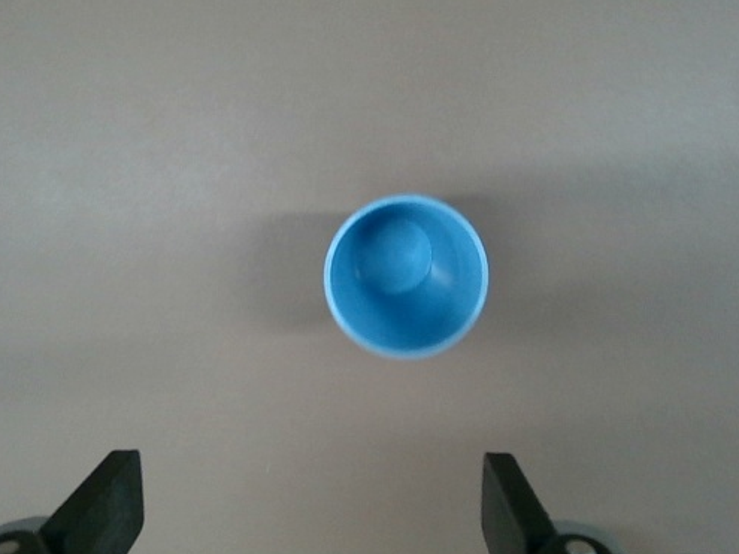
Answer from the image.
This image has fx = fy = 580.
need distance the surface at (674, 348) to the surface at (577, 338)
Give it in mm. 69 mm
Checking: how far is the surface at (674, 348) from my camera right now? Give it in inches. 16.1 in
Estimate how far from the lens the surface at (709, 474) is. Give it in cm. 42.5 cm
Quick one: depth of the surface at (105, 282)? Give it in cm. 38.5 cm
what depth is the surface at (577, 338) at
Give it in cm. 40.6 cm
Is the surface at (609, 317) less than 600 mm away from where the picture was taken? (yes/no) yes
